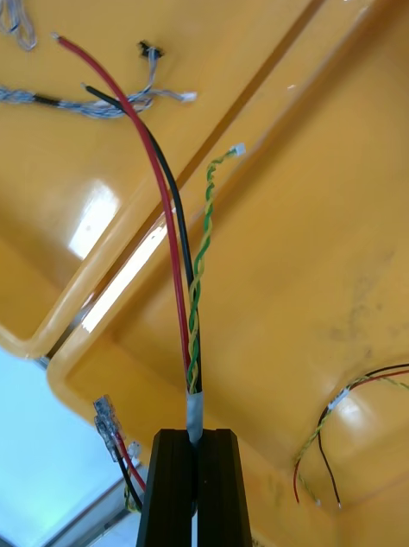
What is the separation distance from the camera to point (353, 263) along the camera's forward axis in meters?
0.235

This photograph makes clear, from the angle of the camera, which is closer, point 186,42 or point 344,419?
point 186,42

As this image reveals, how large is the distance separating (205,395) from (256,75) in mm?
243

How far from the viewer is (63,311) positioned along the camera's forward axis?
0.698 ft

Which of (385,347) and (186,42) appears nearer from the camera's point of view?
(186,42)

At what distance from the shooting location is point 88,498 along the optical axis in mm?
373

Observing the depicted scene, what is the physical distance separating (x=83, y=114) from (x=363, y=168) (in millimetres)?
188

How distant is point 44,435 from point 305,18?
40.1cm

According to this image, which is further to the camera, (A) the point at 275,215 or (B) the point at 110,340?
(B) the point at 110,340

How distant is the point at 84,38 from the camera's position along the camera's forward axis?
21.4 centimetres

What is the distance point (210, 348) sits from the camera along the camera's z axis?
278 millimetres

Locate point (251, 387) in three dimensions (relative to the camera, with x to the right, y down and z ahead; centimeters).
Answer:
(3.9, 9.5, 28.4)

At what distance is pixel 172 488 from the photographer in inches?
3.22

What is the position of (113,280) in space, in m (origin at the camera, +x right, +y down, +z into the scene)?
(-0.054, 0.004, 0.199)

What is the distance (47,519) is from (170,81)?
1.588 ft

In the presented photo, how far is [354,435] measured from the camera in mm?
282

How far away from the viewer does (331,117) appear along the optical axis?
0.681 feet

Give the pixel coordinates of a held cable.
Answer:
[195,414]
